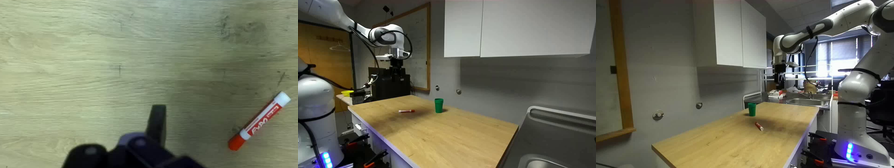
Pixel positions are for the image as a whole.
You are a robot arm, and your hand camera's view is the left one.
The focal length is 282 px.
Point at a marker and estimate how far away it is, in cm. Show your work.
Location: (259, 121)
Endpoints: (229, 149), (287, 94)
Span in the image = √((287 - 229)² + (149 - 94)²) = 80 px
Physical span ≈ 12.3 cm
Depth = focal length · physical span / span in the image = 282 · 12.3 / 80 = 43.4 cm
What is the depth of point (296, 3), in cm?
38.3
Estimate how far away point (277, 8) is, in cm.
38.4
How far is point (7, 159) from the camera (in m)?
0.460
